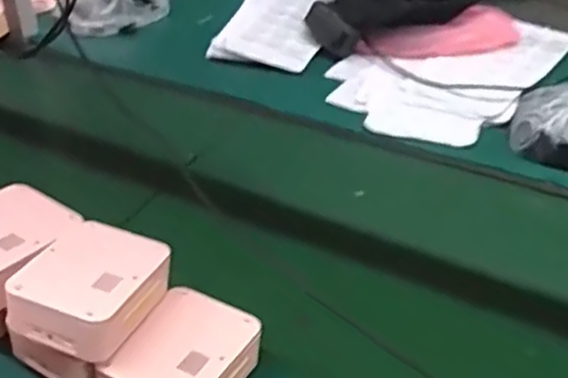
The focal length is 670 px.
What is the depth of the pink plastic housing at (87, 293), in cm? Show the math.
Edges: (22, 267), (145, 318)
Actual span ≈ 11.4 cm
Span in pixels = √((145 − 22)² + (318 − 267)²) = 133 px
Distance = focal length × actual span ÷ span in pixels = 670 × 11.4 ÷ 133 = 57.4 cm
